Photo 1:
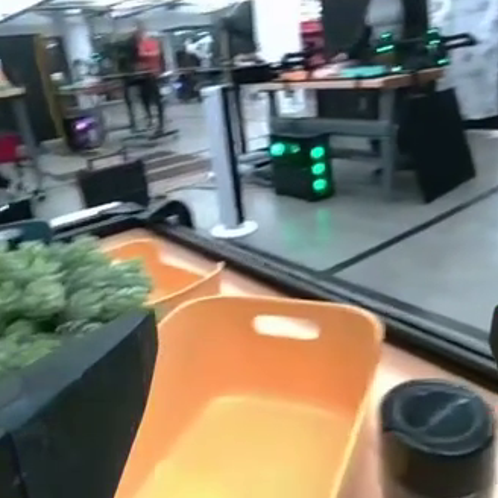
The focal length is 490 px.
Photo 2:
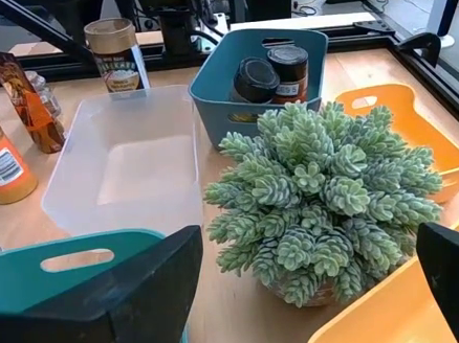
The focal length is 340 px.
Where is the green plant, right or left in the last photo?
right
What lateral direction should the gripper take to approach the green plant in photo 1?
left
